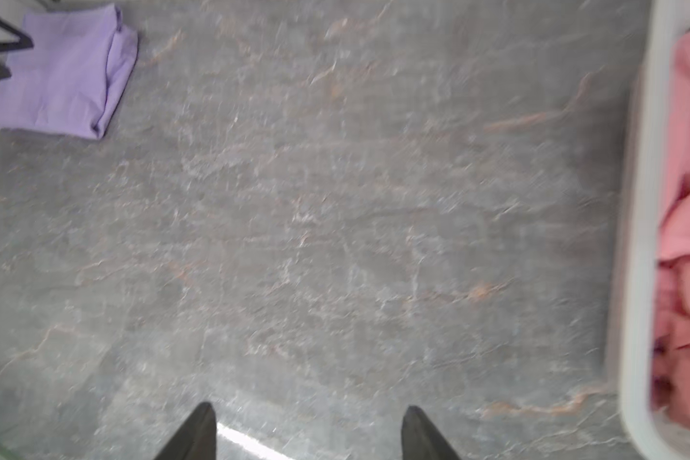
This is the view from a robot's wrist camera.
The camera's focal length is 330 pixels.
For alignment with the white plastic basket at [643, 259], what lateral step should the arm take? 0.212 m to the right
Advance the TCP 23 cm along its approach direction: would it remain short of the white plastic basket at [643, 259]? no
